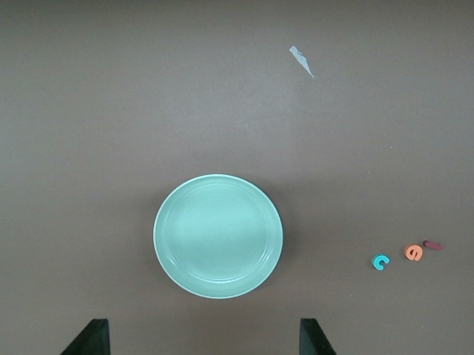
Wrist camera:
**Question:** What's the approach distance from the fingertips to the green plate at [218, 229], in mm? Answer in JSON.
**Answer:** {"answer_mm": 347}

